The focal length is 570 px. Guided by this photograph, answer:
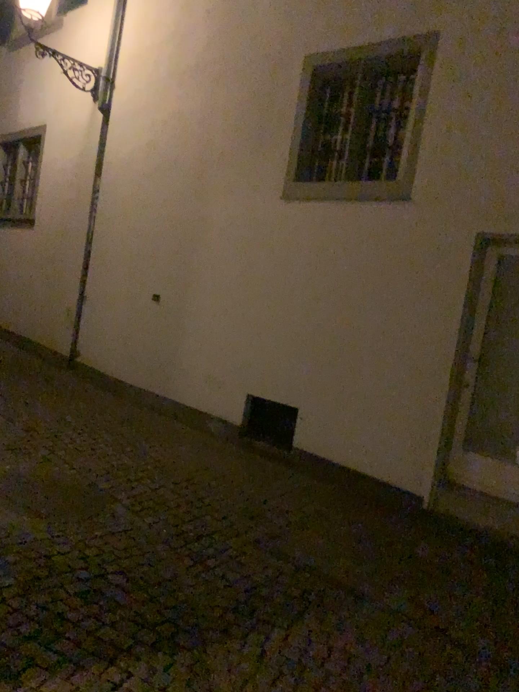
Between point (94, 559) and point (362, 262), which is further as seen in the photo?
point (362, 262)

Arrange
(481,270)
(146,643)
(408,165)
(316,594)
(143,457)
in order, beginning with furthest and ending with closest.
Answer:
(143,457)
(408,165)
(481,270)
(316,594)
(146,643)

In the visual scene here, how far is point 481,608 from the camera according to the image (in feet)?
10.3

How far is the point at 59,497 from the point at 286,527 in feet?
5.02

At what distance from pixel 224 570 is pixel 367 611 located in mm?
815

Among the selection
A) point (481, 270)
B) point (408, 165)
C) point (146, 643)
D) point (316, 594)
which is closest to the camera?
point (146, 643)

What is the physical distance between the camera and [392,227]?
457cm

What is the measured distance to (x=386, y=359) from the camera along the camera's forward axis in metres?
4.53

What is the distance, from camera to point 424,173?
442 centimetres

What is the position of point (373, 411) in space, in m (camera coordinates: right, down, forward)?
(0.91, 0.58, 4.57)

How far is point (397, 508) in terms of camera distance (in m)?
4.33

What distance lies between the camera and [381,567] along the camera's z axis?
348 centimetres

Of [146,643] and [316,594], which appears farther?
[316,594]

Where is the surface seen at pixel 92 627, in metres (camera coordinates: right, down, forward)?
(-0.73, 1.27, 2.54)

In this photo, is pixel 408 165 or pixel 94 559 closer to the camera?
pixel 94 559

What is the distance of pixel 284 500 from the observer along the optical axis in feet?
14.1

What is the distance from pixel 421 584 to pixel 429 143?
3.13 metres

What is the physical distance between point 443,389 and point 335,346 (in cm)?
96

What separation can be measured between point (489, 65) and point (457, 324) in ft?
6.16

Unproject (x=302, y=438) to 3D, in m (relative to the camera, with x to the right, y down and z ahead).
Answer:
(0.38, 0.86, 5.00)

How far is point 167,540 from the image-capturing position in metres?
3.50

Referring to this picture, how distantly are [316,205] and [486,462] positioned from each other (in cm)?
248

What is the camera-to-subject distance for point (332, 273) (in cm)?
486
